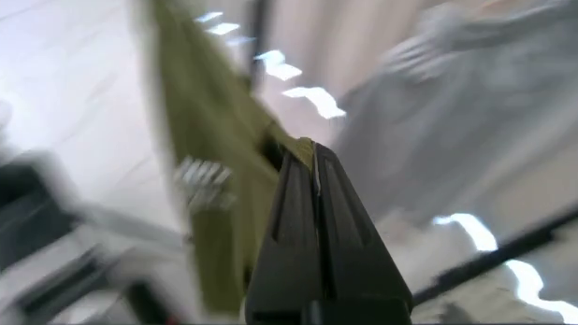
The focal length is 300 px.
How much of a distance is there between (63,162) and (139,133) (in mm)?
304

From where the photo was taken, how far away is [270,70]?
172.0 centimetres

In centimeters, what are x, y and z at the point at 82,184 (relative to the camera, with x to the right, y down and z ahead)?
(-76.9, 8.2, 110.6)

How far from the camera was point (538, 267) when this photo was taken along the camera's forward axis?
124.4 centimetres

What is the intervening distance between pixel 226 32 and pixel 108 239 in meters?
1.399

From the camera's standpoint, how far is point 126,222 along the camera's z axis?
41.78 inches

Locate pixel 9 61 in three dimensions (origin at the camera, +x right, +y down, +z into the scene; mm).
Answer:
(-1334, -485, 1400)

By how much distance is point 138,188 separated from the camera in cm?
115.2

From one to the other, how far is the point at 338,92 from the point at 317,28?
334 mm

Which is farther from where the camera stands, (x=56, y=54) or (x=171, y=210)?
(x=56, y=54)

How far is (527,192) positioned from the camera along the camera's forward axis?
3.694ft

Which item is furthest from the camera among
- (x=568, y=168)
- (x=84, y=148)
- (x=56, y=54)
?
(x=56, y=54)

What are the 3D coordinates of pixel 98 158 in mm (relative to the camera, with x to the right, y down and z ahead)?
(-762, -17, 1189)

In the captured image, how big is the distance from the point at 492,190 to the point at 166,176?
128.9 centimetres

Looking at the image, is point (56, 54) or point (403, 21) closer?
point (403, 21)

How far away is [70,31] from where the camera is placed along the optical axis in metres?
1.599

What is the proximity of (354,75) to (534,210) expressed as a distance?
91.8 centimetres

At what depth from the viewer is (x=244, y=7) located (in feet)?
5.631

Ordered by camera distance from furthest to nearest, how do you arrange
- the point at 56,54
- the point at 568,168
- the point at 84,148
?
the point at 56,54 > the point at 84,148 > the point at 568,168

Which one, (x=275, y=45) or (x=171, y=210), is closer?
(x=171, y=210)

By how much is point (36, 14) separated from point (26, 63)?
0.435 meters

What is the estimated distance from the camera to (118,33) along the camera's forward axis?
165.5 centimetres

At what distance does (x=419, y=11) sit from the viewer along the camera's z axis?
108.5 centimetres
